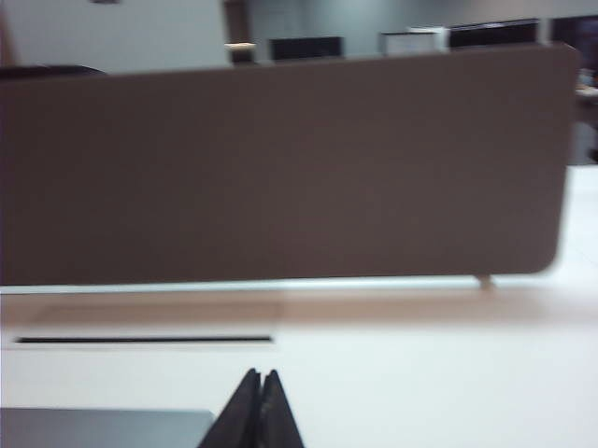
how about the spot at <107, 206>, is it farther than 500mm from the camera
yes
Please identify which of the spot at <493, 423> and the spot at <328, 283> is nearest the camera.
spot at <493, 423>
distance from camera to the spot at <113, 281>? Use mm. Just the number.
705
The spot at <566, 268> is how far from the camera? Use mm. Just the number.
723
In this photo, does the spot at <519, 337> lie less than 300mm from the point the shot was taken from?
no
How far is the spot at <107, 206> away from the spot at <566, 268>? Use mm. Just the number.
752
depth of the spot at <65, 406>
Use mm. Just the number.
481
What is the true 3D distance from the spot at <328, 283> to the spot at <493, 423>? Use mm. Just the number.
340
